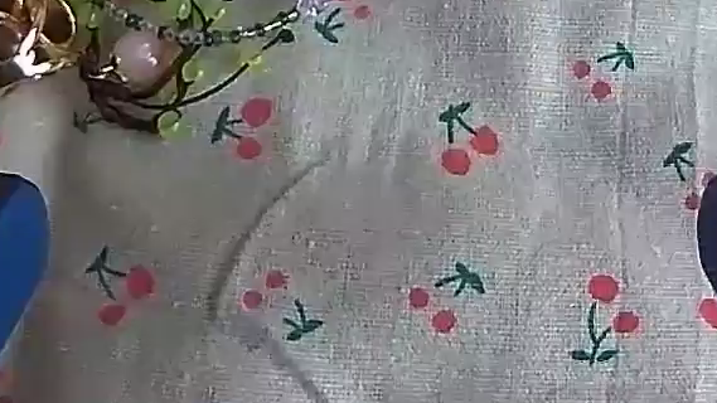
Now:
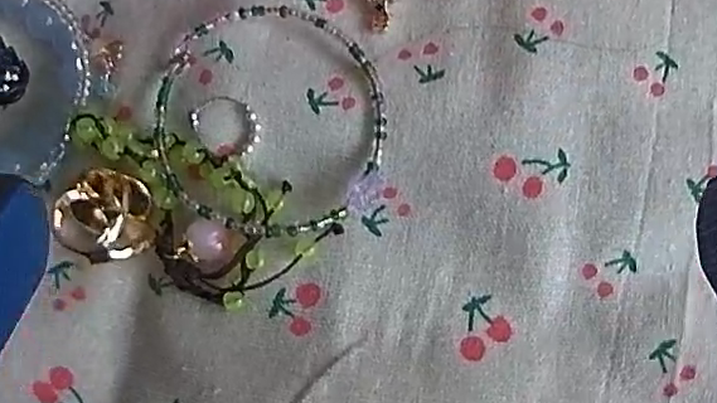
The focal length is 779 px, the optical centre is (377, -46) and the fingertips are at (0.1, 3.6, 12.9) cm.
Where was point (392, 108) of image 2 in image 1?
out of view
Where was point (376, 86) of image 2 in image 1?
out of view
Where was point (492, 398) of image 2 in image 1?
[485, 215]
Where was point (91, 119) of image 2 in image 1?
out of view
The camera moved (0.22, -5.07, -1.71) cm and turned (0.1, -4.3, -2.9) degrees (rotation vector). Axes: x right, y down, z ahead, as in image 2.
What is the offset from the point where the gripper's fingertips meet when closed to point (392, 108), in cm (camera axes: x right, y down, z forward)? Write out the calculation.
Same point in image 1: out of view, so can't triangulate
Depth by eye: about 19.5 cm
Right of the camera = (x - centre x) * depth / focal length = (392 - 377) * 19.5 / 779 = 0.4 cm
Down from the camera = (y - centre y) * depth / focal length = (108 - (-46)) * 19.5 / 779 = 3.9 cm
Offset = (right, down, depth) - fingertips = (0.4, 3.9, 19.5) - (0.1, 3.6, 12.9) = (0.3, 0.3, 6.6) cm
If I closed now, would that point be between the fingertips? no
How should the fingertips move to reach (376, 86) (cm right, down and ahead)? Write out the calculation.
Same point in image 1: out of view, so can't triangulate
Depth by eye: about 19.6 cm
Right of the camera = (x - centre x) * depth / focal length = (376 - 377) * 19.6 / 779 = 0.0 cm
Down from the camera = (y - centre y) * depth / focal length = (86 - (-46)) * 19.6 / 779 = 3.3 cm
Offset = (right, down, depth) - fingertips = (0.0, 3.3, 19.6) - (0.1, 3.6, 12.9) = (-0.1, -0.3, 6.7) cm
If I closed now, would that point be between the fingertips? no
